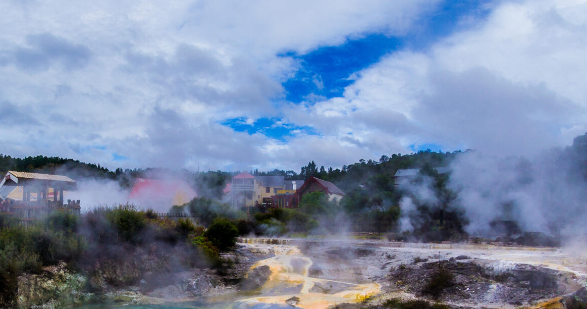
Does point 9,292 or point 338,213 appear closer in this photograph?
point 9,292

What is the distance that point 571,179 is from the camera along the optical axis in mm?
30420

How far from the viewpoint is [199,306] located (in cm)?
1643

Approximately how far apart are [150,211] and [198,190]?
25133 mm

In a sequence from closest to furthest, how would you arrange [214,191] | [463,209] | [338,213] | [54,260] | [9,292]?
[9,292] → [54,260] → [463,209] → [338,213] → [214,191]

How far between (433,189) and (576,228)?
888cm

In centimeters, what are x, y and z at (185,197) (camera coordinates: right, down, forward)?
(-1207, 484, 4533)

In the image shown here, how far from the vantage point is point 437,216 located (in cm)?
3363

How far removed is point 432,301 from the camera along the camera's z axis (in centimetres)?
1581

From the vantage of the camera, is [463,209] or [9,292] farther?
[463,209]

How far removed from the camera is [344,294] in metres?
18.2

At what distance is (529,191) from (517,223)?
2284 mm

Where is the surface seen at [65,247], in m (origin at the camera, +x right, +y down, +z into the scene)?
(-9.50, 3.91, 16.15)

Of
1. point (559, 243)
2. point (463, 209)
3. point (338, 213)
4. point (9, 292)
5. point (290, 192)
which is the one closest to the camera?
point (9, 292)

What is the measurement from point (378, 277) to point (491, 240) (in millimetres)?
11764

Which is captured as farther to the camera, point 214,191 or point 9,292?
point 214,191

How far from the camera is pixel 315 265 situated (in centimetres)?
2395

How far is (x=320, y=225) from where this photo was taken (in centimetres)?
3859

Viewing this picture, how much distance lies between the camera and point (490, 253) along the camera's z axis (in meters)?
22.5

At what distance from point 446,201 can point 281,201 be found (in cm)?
3163

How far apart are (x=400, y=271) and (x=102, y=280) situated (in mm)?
13962

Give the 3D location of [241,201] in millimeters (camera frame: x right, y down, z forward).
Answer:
(-7881, 6901, 61076)

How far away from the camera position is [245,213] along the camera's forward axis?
42.1m
